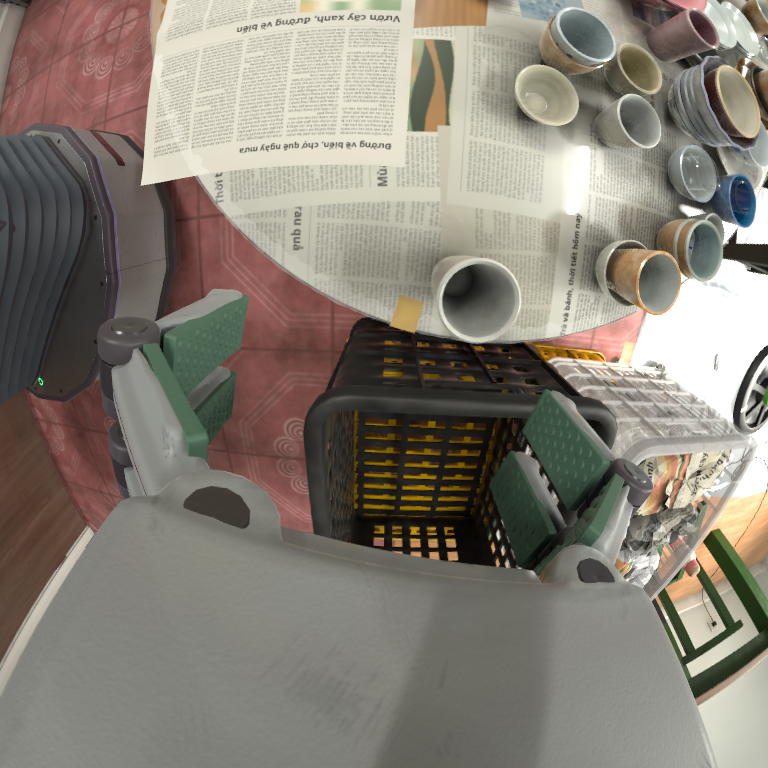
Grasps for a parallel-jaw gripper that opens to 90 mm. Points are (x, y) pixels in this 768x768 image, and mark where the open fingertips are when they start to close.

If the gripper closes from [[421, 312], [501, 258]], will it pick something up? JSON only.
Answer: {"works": true}

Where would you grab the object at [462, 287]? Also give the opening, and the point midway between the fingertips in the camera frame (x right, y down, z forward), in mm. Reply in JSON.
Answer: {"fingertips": [[429, 319], [492, 249]], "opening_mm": 84, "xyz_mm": [67, -87, 293]}

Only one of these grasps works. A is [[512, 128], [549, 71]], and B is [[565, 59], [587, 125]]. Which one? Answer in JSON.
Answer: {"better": "A", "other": "misses"}

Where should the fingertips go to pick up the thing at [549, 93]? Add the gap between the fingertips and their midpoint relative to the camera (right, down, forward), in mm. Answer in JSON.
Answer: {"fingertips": [[506, 71], [564, 136]], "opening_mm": 86, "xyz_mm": [149, -274, 243]}

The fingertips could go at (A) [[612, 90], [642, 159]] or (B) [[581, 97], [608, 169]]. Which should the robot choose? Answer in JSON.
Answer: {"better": "A", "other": "slips"}

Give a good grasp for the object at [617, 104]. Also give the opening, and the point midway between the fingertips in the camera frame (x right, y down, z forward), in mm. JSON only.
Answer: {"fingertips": [[606, 91], [637, 160]], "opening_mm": 78, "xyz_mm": [238, -257, 225]}

